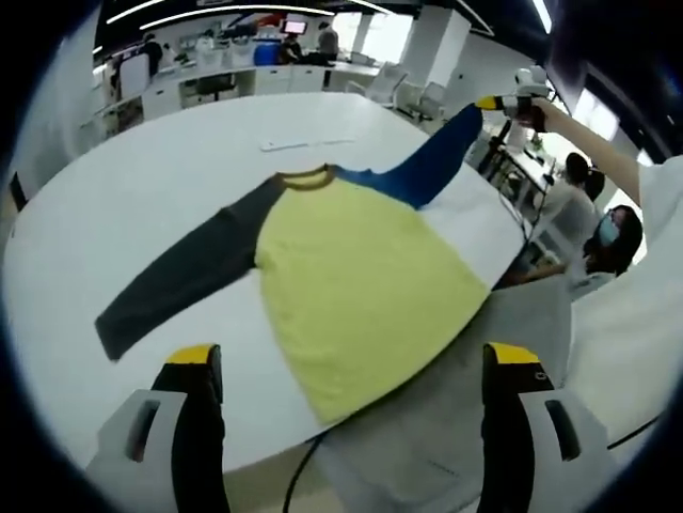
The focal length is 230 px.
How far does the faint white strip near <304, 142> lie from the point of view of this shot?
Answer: about 57.9 centimeters
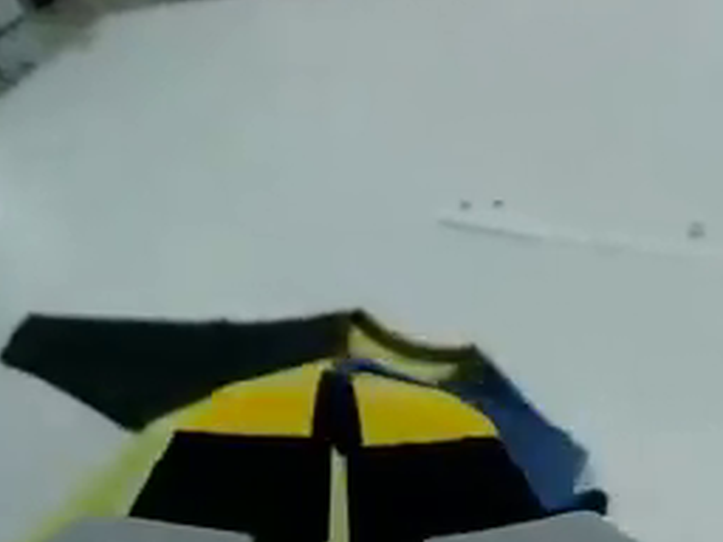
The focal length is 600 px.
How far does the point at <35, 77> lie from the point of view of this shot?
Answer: about 165.4 centimeters
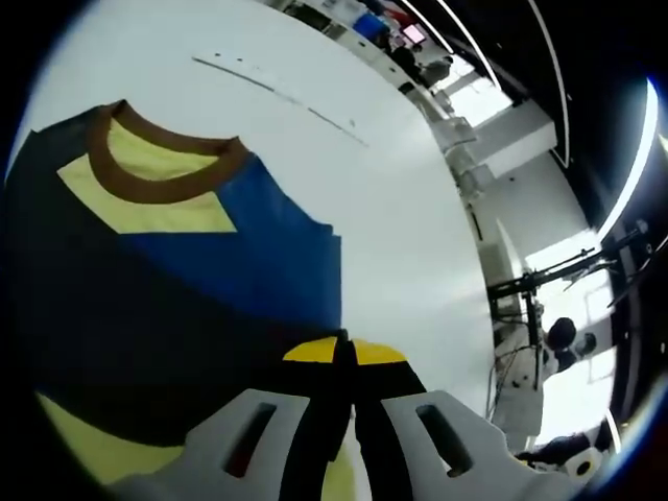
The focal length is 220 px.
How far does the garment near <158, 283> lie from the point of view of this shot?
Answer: about 8.8 centimeters
